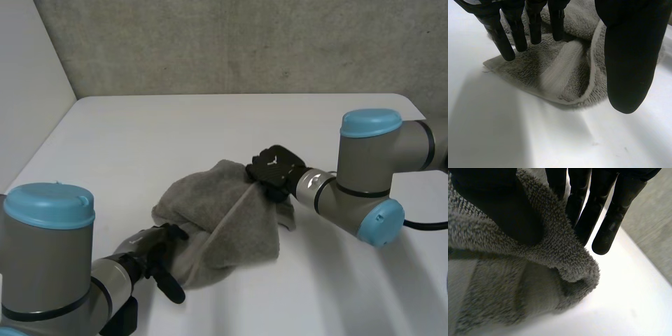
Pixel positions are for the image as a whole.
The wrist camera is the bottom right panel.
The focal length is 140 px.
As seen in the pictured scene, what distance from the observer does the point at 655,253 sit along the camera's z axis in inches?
20.27

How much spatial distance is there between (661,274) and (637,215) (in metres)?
0.25

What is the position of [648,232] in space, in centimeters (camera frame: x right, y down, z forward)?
(35.2, -7.3, 53.3)

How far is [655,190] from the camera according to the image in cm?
52.0

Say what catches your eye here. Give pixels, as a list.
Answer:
- towel (500, 283)

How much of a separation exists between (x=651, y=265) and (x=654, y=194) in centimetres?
27.5

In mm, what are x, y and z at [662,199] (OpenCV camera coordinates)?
(381, -189, 504)

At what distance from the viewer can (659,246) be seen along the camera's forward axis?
1.665ft

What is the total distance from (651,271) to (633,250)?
93 mm

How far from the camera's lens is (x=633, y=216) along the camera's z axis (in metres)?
0.58

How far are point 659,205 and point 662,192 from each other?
1.88 inches

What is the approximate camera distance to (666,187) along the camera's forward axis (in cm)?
49.7

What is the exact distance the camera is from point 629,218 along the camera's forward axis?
591mm

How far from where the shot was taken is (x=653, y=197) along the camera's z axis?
52.5 cm

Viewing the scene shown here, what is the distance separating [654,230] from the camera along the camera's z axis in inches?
20.50
